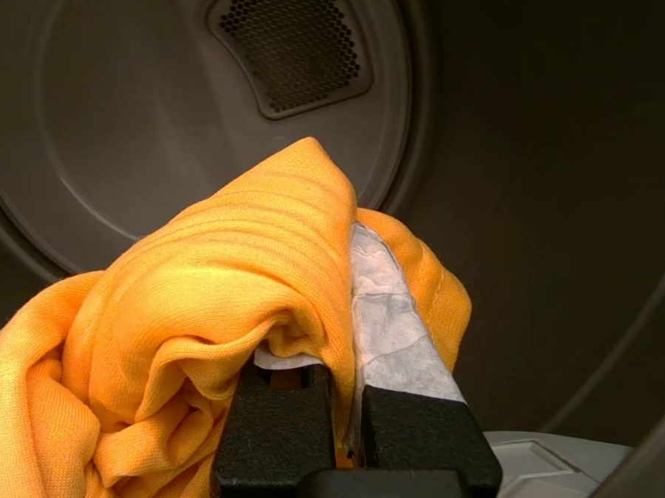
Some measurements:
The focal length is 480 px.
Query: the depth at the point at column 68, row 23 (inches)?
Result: 24.6 inches
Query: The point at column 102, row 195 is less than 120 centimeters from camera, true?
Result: yes
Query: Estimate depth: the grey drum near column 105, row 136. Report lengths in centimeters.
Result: 66.6 centimeters
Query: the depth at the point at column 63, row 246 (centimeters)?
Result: 66.0 centimeters
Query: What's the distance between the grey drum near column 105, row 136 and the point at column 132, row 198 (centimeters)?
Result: 9.4 centimeters
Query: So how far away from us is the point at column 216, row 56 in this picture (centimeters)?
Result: 65.9 centimeters
